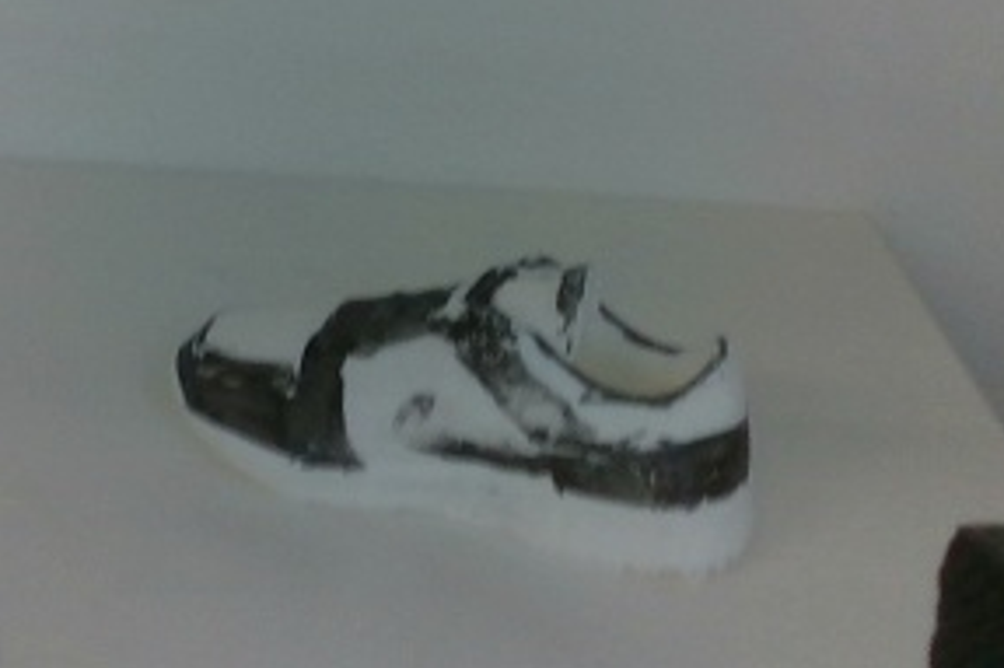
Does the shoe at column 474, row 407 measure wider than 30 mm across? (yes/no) yes
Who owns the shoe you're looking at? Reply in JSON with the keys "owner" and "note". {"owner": null, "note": "I can't tell who owns the shoe from the photo."}
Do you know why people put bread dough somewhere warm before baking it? Warmth helps the yeast make gas, so the dough rises faster.
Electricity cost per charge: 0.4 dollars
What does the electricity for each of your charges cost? 0.4 dollars
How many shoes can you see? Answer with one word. One
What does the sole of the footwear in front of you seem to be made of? It looks like it's made of rubber or a similar molded plastic.
